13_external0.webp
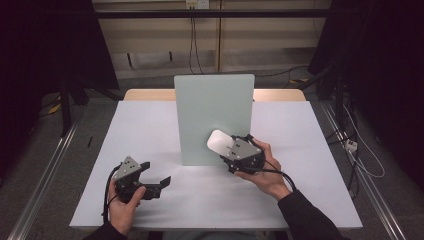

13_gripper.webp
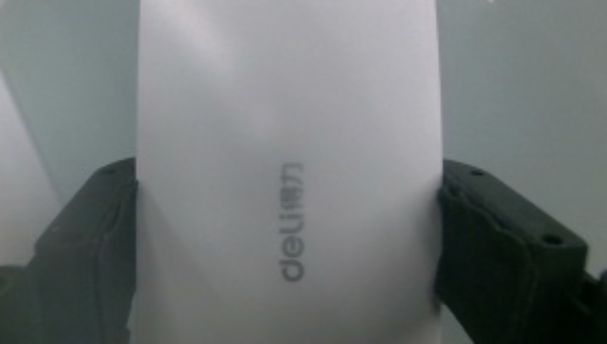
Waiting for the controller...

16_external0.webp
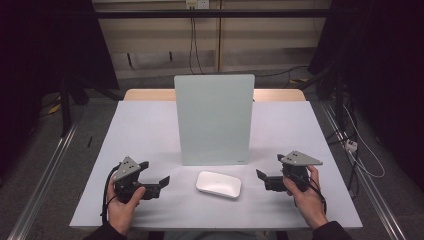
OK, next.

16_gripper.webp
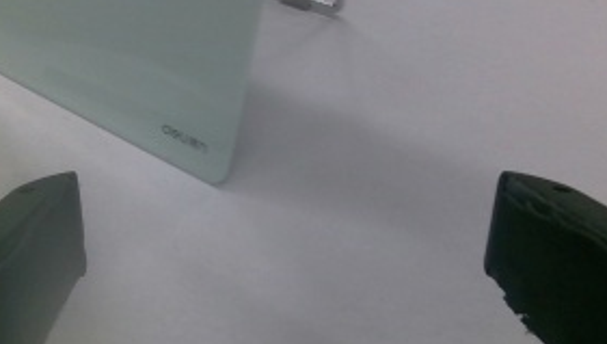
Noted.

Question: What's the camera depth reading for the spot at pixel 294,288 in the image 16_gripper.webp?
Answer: I'd estimate 16.0 centimeters.

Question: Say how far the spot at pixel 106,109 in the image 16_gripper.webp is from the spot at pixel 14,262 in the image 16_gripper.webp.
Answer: Close to 14.3 centimeters.

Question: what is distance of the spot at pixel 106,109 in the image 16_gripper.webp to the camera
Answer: Approximately 19.4 centimeters.

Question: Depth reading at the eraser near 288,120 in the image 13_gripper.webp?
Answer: About 8.8 centimeters from the camera.

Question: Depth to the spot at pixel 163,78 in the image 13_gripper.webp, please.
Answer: Looks like 8.7 centimeters.

